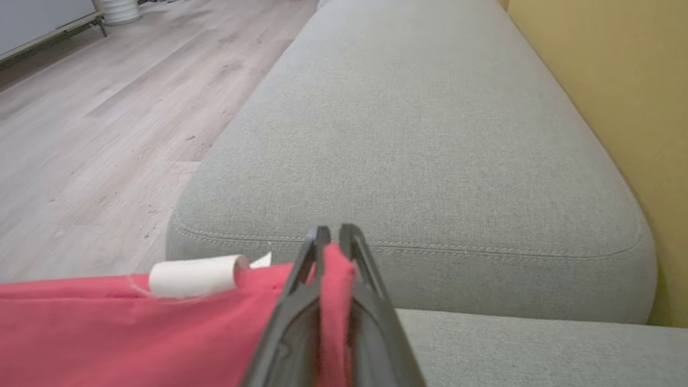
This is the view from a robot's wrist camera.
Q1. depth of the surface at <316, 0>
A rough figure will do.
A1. about 109 inches

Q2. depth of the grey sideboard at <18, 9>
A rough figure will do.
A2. about 73 inches

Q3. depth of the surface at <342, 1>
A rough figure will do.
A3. about 45 inches

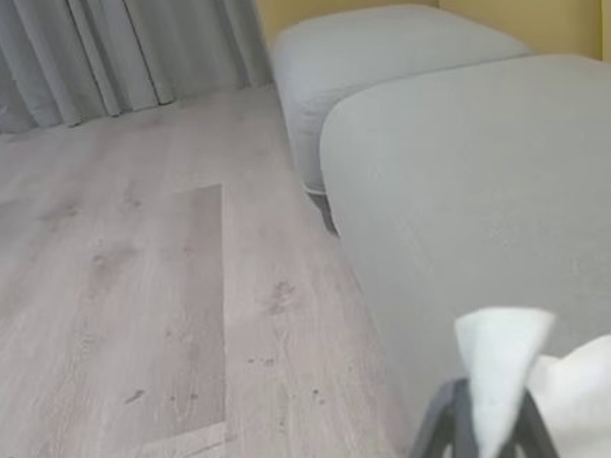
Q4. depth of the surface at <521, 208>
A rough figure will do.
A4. about 26 inches

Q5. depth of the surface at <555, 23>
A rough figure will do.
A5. about 61 inches

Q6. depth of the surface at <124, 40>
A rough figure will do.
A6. about 132 inches

